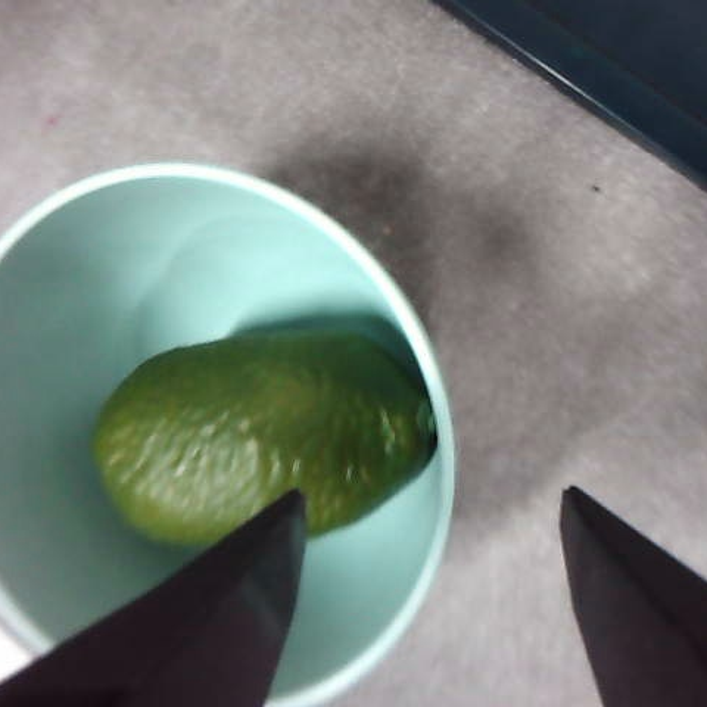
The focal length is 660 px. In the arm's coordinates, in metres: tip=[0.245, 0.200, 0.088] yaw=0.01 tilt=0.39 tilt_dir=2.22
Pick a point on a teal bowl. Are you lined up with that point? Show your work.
Teal bowl: at (150, 258)
Spot straight below the gripper: (444, 498)
Gap right in the picture ≈ -0.086 m
Gap up in the picture ≈ 0.049 m
Picture right, in the arm's axes = (cos(yaw), sin(yaw)) = (cos(0.01), sin(0.01)) = (1.000, 0.010)
Picture up, in the arm's axes = (-sin(yaw), cos(yaw)) = (-0.010, 1.000)
Move = gap right · picture right + gap up · picture up = -0.086 · (1.000, 0.010) + 0.049 · (-0.010, 1.000) = (-0.086, 0.048) m
New position = tip + move = (0.245, 0.200) + (-0.086, 0.048) = (0.159, 0.248) m
Distance to move = √((-0.086)² + 0.048²) = 0.098 m
Lined up (within 0.02 m)? 0.098 ≥ 0.02, so no
